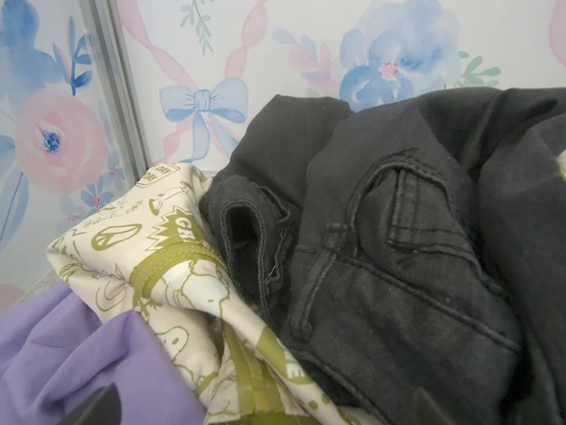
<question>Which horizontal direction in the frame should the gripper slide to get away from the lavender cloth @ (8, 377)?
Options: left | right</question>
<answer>right</answer>
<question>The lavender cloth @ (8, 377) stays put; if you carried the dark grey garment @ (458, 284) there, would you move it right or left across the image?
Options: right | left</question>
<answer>left</answer>
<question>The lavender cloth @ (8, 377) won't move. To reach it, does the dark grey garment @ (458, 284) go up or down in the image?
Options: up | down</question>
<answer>down</answer>
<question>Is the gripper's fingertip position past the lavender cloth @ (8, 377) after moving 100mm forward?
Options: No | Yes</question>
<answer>Yes</answer>
